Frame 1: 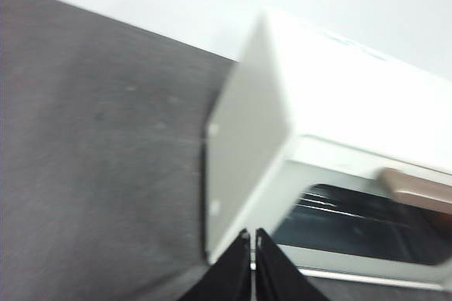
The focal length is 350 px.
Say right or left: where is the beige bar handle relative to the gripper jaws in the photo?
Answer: right
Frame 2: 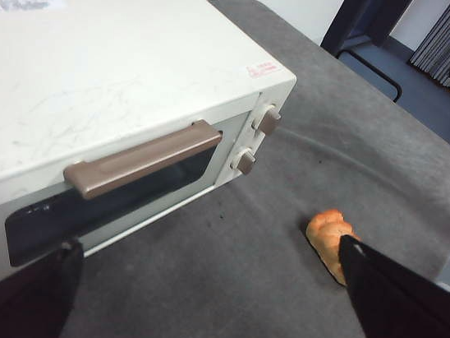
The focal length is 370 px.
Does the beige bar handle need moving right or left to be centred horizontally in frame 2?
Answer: right
